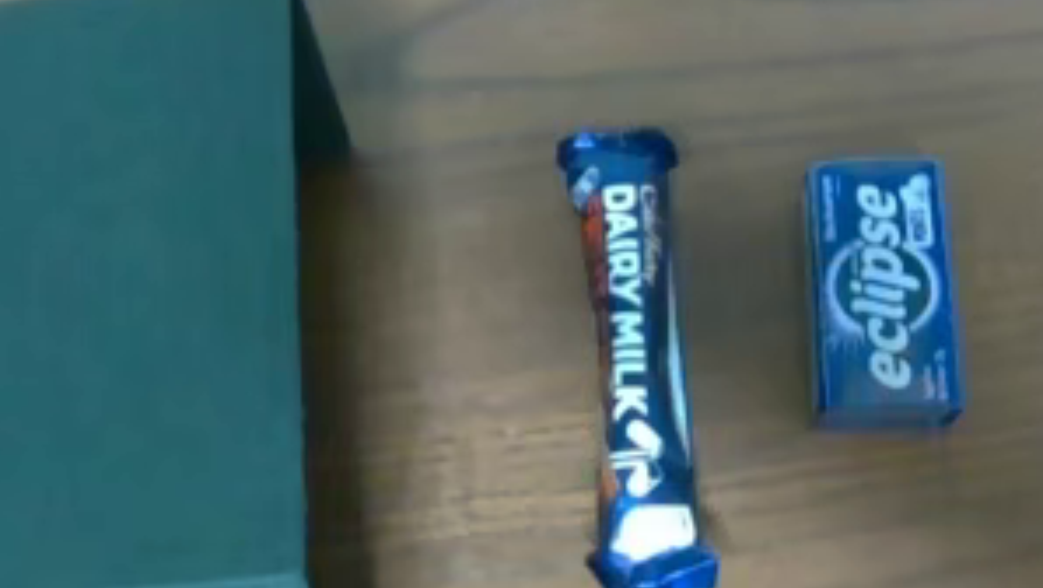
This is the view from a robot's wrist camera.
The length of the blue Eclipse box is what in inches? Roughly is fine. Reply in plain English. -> Measured along its longest side, the blue Eclipse box is about 3 inches.
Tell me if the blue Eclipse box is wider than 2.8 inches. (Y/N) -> N
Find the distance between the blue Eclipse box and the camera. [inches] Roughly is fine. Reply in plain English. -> The distance between the lens and the blue Eclipse box is 13 inches.
